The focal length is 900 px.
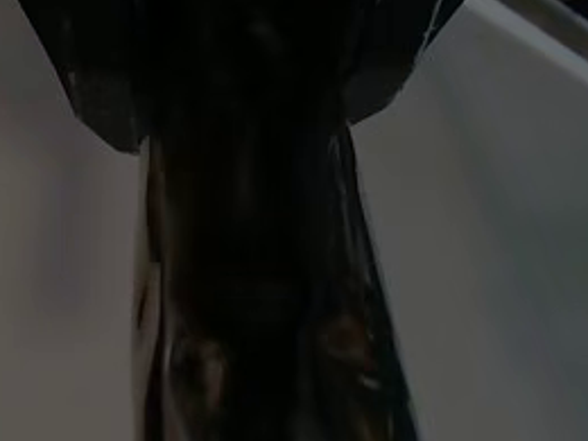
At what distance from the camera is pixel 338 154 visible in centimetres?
7.7

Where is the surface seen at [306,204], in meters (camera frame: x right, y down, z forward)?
(0.001, -0.001, 0.072)

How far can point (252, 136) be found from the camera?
7.5 cm

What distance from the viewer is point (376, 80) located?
9.1cm

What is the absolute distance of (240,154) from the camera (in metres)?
0.07

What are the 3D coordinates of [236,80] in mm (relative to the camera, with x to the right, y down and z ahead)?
(-5, -12, 78)

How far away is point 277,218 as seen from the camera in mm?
71

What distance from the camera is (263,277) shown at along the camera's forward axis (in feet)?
0.23

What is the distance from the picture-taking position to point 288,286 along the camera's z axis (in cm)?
6.9

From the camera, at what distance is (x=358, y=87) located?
91 mm

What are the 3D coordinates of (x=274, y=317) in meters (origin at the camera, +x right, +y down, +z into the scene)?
(-0.002, 0.007, 0.068)

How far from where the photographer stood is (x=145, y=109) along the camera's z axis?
8.4 cm
